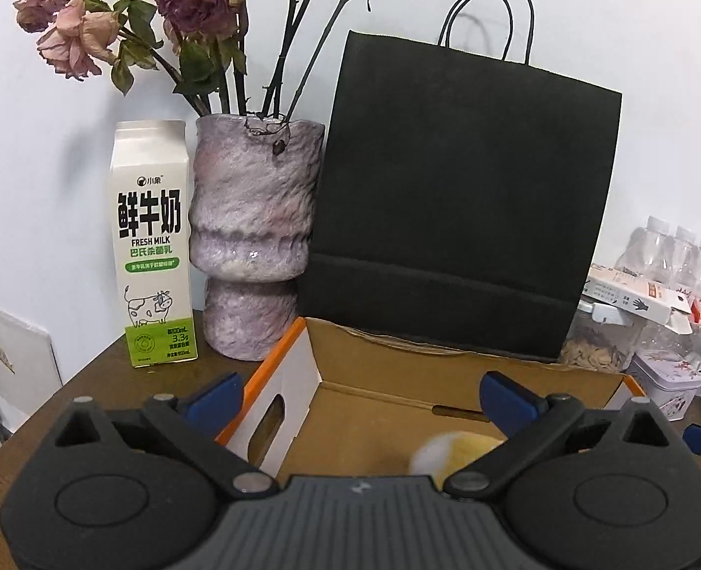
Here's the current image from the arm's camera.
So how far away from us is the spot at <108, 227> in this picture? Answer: The camera is 0.464 m from the spot at <108, 227>.
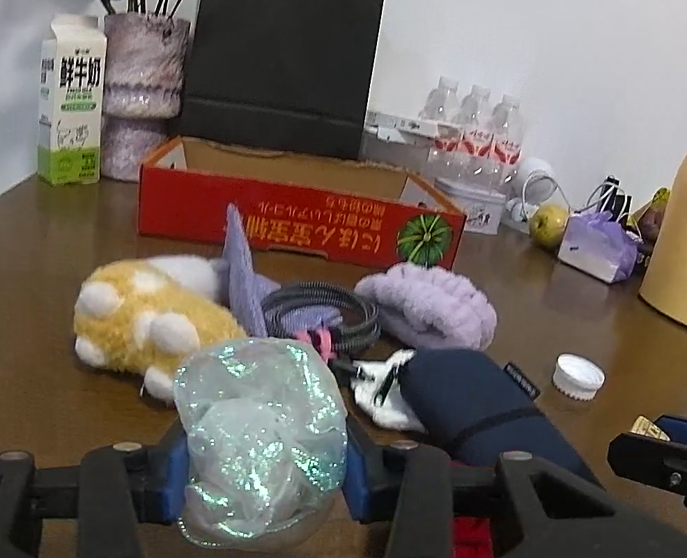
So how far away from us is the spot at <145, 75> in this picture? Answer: The camera is 0.621 m from the spot at <145, 75>.
